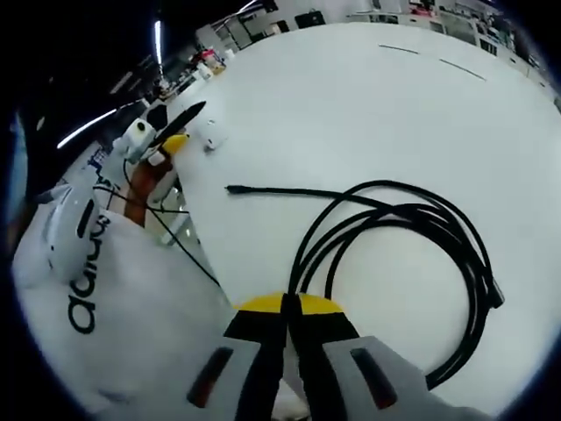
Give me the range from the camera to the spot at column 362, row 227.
13.0 centimeters.
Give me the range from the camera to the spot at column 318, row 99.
23.4 centimeters.
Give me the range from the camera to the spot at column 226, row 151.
25.8 centimeters.
